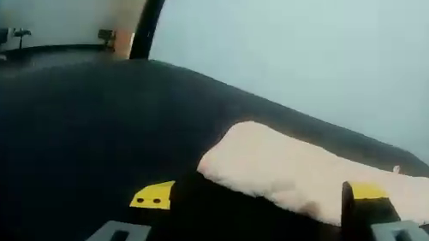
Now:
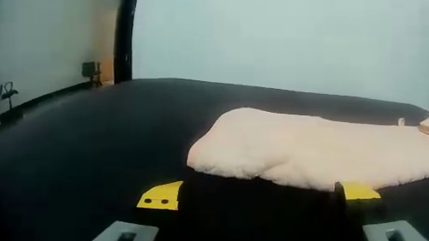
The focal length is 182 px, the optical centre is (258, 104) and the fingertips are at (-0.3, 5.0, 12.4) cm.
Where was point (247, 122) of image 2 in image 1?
[258, 138]
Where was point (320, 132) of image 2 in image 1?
[324, 165]
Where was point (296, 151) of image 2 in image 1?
[302, 179]
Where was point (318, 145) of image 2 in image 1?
[322, 177]
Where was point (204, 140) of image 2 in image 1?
[217, 146]
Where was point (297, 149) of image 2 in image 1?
[303, 177]
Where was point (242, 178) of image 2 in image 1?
[248, 195]
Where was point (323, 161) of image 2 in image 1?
[324, 192]
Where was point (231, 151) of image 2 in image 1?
[241, 166]
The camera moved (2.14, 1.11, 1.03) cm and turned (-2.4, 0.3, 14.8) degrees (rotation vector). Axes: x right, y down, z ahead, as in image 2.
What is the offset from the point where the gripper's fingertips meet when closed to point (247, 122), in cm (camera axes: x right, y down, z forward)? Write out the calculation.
In image 1: (258, 138)
Lens distortion: small
Without the rotation = (258, 138) rotated by (2.4, -0.3, -14.8) degrees = (265, 129)
Parallax in x = 265 − 247 = 18 px
Pixels from centre = 265 − 258 = 7 px
Depth = (focal length × move right − pixels from centre × move ahead) / parallax = (182 × 2.14 − 7 × 1.03) / 18 = (389.48 − 7.21) / 18 = 382.27 / 18 = 21.2 cm
Right of the camera = (x − centre x) × depth / focal length = (247 − 258) × 21.2 / 182 = -1.3 cm
Down from the camera = (y − centre y) × depth / focal length = (122 − 104) × 21.2 / 182 = 2.1 cm
From the fingertips = (right, down, depth) − fingertips = (-1.3, 2.1, 21.2) − (-0.3, 5.0, 12.4) = (-1.0, -2.9, 8.8) cm
Would the fingertips close on that exact spot? no
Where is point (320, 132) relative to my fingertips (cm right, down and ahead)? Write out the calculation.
In image 1: (324, 165)
Lens distortion: too large to triangulate
Depth by eye ≈ 17.7 cm
Right of the camera ≈ 6.3 cm
Down from the camera ≈ 2.9 cm
From the fingertips = (right, down, depth) − fingertips = (6.3, 2.9, 17.7) − (-0.3, 5.0, 12.4) = (6.6, -2.1, 5.3) cm
Would the fingertips close on that exact spot? no
